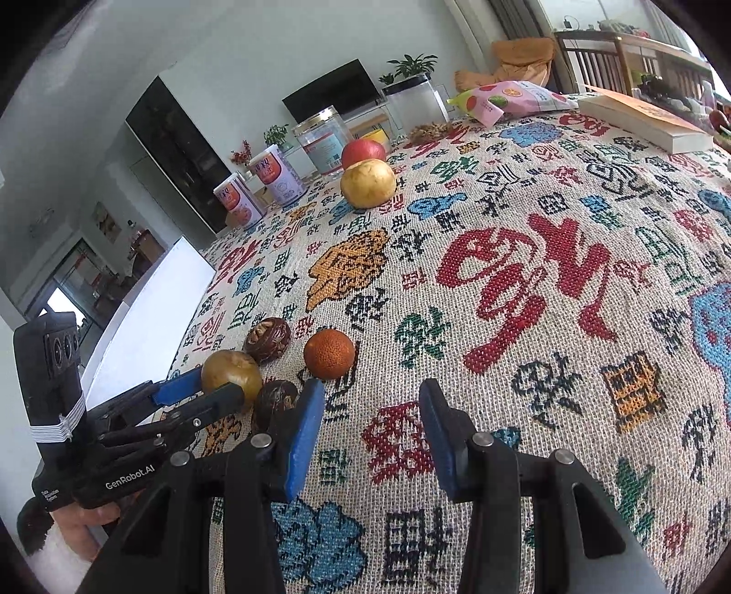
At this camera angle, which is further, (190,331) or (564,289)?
(190,331)

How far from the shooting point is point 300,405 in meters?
0.096

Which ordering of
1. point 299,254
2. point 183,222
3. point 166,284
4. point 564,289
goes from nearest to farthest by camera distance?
point 564,289 → point 299,254 → point 166,284 → point 183,222

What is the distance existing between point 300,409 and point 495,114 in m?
0.456

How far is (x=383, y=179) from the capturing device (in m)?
0.283

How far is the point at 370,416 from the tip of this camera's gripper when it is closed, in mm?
28

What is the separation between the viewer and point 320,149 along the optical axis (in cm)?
43.1

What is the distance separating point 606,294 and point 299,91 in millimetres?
3087

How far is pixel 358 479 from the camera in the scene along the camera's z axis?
0.126m

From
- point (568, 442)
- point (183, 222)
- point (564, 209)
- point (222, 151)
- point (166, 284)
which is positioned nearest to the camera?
point (568, 442)

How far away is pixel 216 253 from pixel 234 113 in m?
2.858

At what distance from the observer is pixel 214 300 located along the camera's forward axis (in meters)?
0.384

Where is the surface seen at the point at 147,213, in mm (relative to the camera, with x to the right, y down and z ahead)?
(-3508, -1592, 3186)

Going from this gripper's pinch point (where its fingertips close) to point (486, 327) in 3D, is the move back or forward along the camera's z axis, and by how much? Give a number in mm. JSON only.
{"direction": "forward", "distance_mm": 20}

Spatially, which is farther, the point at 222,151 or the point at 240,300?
the point at 222,151

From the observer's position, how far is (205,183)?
271.6 cm

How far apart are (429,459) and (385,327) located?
9.1 cm

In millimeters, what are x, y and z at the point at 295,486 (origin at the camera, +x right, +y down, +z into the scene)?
(-21, 48, 66)

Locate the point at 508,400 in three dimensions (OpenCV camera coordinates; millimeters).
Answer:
(65, 41, 117)

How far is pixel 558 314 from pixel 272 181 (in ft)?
1.659

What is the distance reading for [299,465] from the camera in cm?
7.3

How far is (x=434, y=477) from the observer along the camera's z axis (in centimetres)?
11.1

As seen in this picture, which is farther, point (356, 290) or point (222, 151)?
point (222, 151)

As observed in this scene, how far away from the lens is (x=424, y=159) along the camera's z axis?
35.4 centimetres

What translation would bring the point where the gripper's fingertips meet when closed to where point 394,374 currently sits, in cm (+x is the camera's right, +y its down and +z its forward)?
(1.3, -0.2, 2.9)

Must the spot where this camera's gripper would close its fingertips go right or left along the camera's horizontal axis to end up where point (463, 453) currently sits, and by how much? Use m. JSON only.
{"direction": "right", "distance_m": 0.026}

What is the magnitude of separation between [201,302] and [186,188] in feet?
11.285
